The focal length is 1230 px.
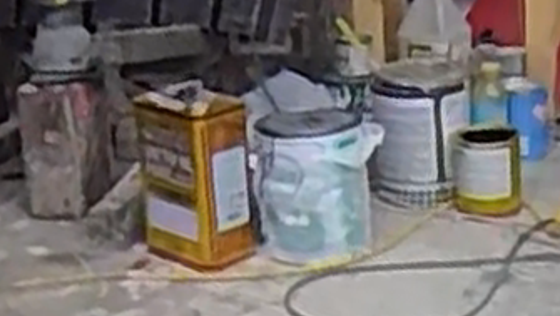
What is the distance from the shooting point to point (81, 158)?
2208mm

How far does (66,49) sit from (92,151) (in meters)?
0.20

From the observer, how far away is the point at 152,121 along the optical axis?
1.95m

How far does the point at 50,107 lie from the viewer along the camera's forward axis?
2243 mm

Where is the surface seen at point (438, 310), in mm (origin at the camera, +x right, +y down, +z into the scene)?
(223, 214, 1726)

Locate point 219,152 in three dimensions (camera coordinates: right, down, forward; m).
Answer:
(-0.094, -0.008, 1.944)

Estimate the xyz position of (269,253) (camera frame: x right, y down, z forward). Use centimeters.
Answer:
(-1.6, 15.0, 193.6)

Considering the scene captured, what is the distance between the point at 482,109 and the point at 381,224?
28.3cm

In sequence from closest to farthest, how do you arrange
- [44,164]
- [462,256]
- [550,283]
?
[550,283] → [462,256] → [44,164]

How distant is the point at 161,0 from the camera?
8.357 ft

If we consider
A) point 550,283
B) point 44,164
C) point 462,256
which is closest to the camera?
point 550,283

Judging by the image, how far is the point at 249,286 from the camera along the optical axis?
6.092ft

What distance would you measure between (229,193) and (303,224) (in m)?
0.14

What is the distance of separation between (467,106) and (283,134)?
0.42m

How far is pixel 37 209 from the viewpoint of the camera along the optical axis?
2.27 metres

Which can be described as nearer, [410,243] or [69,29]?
[410,243]

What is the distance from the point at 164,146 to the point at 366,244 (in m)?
0.36

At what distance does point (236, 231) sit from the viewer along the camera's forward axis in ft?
6.41

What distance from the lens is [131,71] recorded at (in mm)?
2388

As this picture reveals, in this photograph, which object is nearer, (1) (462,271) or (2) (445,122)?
(1) (462,271)

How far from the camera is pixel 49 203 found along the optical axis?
2.25m

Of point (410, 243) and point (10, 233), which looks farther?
point (10, 233)

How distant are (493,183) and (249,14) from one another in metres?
0.63
